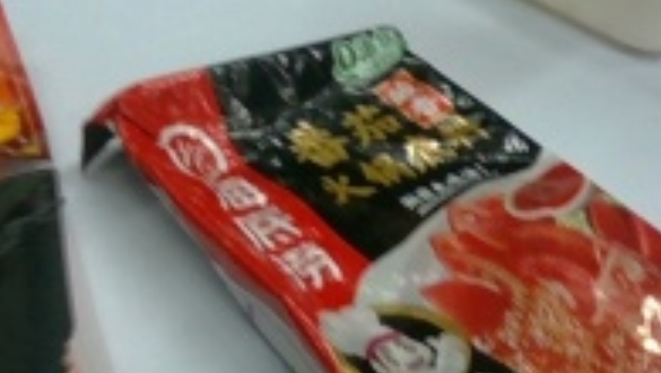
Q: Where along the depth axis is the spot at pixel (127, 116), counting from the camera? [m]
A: ~0.243 m
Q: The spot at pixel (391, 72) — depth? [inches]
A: ~12.3 in
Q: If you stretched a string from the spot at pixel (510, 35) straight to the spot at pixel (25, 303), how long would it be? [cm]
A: ~36.6 cm
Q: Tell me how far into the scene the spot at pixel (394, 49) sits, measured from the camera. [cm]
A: ~31.8 cm
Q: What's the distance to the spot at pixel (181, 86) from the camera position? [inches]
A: ~10.4 in
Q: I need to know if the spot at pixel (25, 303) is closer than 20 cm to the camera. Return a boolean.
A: true
